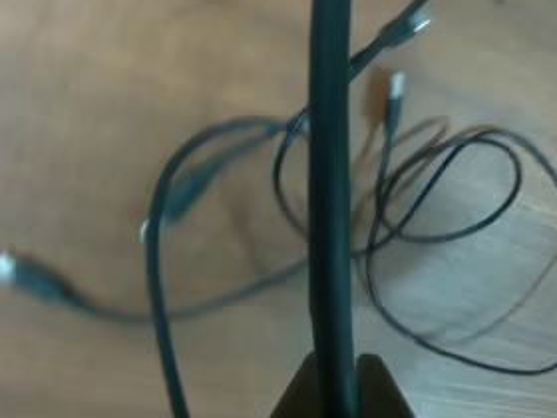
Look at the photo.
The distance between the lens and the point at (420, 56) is 13.6 in.
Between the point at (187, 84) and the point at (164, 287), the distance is 4.1 in.
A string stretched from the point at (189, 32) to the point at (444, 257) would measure 7.9 in.
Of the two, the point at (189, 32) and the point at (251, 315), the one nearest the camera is the point at (189, 32).
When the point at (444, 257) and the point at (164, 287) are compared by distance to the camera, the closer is the point at (164, 287).
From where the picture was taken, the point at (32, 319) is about 12.7 in away.
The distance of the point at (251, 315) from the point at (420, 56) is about 6.6 in.
